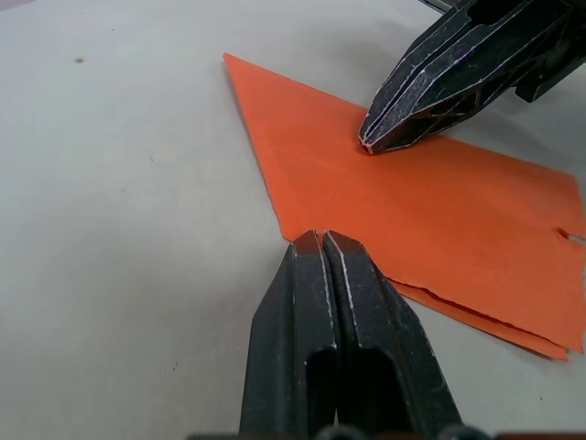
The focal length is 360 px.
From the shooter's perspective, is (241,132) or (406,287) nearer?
(406,287)

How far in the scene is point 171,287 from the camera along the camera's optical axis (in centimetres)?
8.9

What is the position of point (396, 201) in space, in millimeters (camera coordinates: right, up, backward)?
(32, 6, -113)

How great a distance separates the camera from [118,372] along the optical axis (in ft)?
0.252

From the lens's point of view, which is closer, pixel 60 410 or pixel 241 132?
pixel 60 410

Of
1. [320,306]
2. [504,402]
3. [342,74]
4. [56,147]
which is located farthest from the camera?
[342,74]

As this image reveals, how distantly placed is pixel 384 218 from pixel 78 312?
84 millimetres

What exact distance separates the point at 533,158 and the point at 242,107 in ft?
0.380

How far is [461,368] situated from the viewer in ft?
0.295

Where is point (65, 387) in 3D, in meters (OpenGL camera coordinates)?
(-0.047, -0.035, -0.074)

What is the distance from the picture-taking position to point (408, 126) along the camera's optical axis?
0.400ft

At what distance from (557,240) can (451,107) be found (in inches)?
2.14

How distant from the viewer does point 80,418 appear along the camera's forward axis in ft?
0.233

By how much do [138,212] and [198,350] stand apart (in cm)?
4.2

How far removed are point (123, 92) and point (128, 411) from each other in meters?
0.102

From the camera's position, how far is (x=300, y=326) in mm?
61

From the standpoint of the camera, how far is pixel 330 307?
0.064 meters

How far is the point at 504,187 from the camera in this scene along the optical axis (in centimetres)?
12.2

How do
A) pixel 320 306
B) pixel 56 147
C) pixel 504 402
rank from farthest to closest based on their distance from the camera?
pixel 56 147
pixel 504 402
pixel 320 306

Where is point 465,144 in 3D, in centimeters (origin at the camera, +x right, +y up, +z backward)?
(6.6, 2.9, -13.7)

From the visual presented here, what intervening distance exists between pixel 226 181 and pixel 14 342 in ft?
0.212

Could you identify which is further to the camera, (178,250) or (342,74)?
(342,74)

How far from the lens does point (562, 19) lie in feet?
0.341
